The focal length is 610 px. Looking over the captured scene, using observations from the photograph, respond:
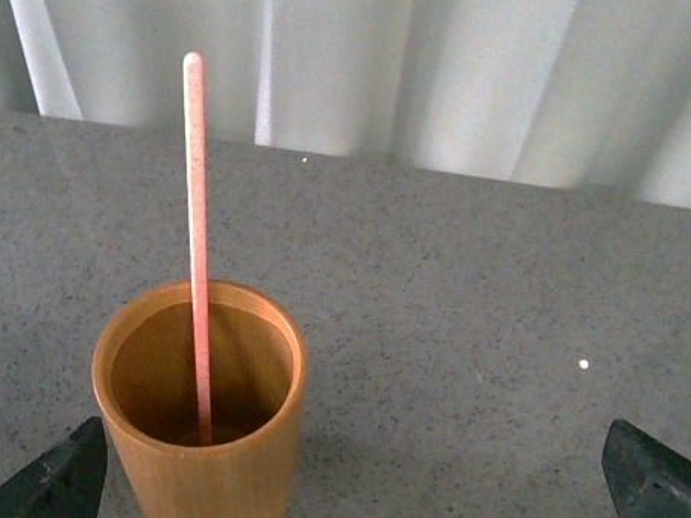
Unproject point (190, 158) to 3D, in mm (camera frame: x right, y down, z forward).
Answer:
(-57, -37, 222)

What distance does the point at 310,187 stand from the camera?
50.2 cm

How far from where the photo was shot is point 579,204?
1.714 ft

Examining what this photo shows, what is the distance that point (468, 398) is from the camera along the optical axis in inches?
14.81

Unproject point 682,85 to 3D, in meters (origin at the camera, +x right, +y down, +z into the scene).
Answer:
(0.252, -0.129, 0.484)

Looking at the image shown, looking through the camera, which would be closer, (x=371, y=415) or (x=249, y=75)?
(x=371, y=415)

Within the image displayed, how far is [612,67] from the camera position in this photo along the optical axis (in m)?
0.46

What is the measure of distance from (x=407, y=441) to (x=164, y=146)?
32.9 cm

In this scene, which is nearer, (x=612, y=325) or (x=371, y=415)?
(x=371, y=415)

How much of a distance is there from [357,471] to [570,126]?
32.0 cm

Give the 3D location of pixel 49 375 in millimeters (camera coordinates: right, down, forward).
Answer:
(-183, 72, 354)

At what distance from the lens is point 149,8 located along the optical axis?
1.552 feet

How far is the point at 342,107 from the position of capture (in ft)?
1.67

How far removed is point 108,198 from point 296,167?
15.7cm

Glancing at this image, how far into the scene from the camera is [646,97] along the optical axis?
19.35 inches

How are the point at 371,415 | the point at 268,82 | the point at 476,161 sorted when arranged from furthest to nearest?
the point at 476,161, the point at 268,82, the point at 371,415

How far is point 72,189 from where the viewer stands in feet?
1.55

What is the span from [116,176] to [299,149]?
0.519ft

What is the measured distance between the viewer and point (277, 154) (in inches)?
20.81

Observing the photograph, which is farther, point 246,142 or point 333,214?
point 246,142

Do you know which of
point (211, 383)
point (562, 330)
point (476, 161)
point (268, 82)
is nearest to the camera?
point (211, 383)

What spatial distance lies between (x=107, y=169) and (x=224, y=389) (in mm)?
281

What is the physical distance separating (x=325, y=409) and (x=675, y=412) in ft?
0.72
